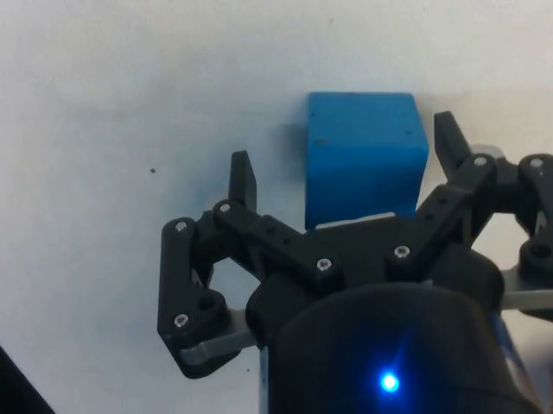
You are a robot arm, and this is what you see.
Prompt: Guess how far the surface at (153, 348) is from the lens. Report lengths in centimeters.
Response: 38.7

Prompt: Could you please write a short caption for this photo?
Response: A black robot gripper reaches for a blue block on a pale surface.

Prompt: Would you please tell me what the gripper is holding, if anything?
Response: Nothing; its fingers are open.

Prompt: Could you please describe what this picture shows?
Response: A black robotic gripper with open fingers is positioned around a blue block on a whitish surface, with a bright blue light glowing on the gripper's body.

